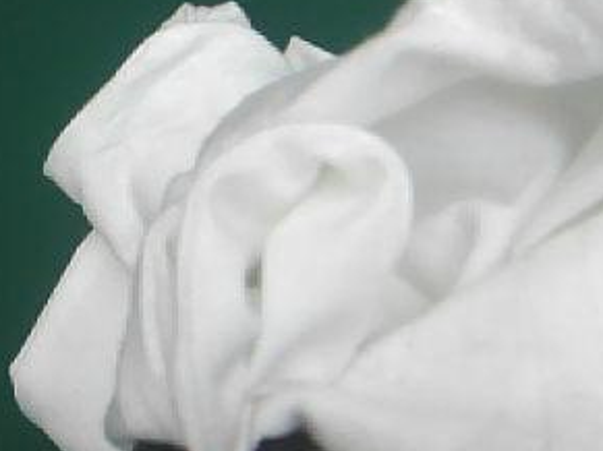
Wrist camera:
pixel [34, 377] camera depth:
28.6 centimetres.
depth to pixel [160, 129]:
27.2 centimetres.
more remote of pixel [42, 19] and pixel [125, 141]:
Pixel [42, 19].
true distance pixel [160, 129] to pixel [42, 19]:
15.7 centimetres.
